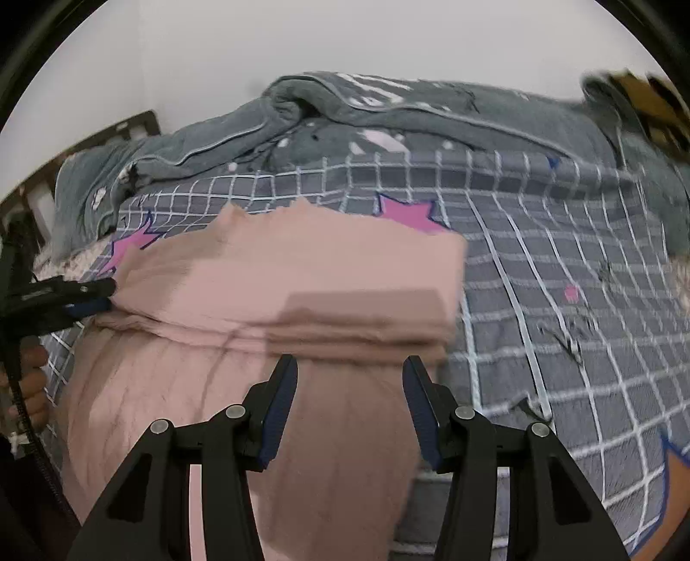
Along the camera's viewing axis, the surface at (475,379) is 6 inches out.
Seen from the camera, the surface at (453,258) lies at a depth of 8 inches.
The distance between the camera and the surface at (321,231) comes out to 11 inches.
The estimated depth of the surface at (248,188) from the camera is 16 inches.
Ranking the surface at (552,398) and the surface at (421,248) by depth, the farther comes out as the surface at (421,248).
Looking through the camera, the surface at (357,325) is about 6 inches away.
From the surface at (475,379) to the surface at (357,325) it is 3 inches.
